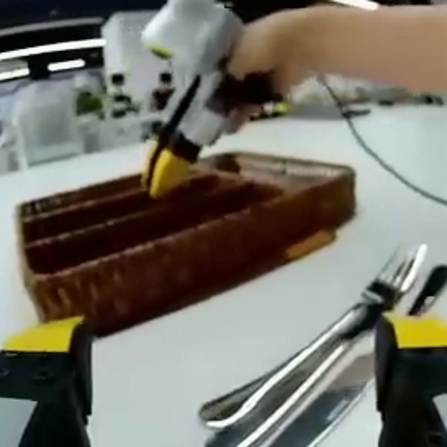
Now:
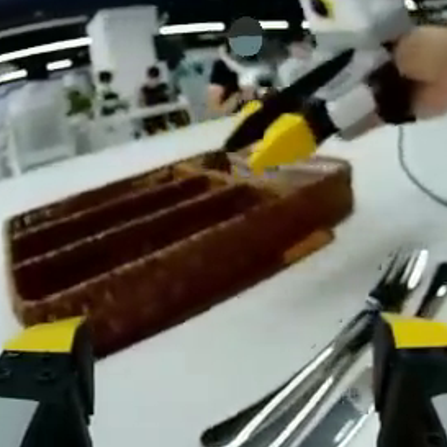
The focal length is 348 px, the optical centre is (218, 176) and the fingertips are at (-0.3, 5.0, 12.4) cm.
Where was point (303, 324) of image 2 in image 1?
[301, 313]
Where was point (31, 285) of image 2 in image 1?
[43, 262]
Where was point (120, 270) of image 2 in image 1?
[130, 252]
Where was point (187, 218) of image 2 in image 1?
[195, 211]
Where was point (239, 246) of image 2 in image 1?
[244, 239]
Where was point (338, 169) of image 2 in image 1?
[341, 174]
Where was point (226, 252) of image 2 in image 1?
[232, 244]
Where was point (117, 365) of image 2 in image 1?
[119, 344]
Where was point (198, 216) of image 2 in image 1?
[206, 209]
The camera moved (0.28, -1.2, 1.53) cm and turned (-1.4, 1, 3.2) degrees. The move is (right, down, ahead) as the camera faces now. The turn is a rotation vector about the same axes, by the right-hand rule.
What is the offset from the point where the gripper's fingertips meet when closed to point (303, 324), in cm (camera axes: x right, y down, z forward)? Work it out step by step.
Same point in image 1: (301, 313)
Lens distortion: too large to triangulate
Estimated depth ≈ 20.8 cm
Right of the camera ≈ 5.5 cm
Down from the camera ≈ 9.7 cm
Offset = (right, down, depth) − fingertips = (5.5, 9.7, 20.8) − (-0.3, 5.0, 12.4) = (5.8, 4.7, 8.4) cm
If I closed now, would that point be between the fingertips? no
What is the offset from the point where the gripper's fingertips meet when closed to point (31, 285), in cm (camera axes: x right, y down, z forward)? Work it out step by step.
Same point in image 1: (43, 262)
Lens distortion: too large to triangulate
Estimated depth ≈ 25.3 cm
Right of the camera ≈ -15.8 cm
Down from the camera ≈ 9.3 cm
Offset = (right, down, depth) − fingertips = (-15.8, 9.3, 25.3) − (-0.3, 5.0, 12.4) = (-15.5, 4.3, 12.9) cm
If I closed now, would that point be between the fingertips? no
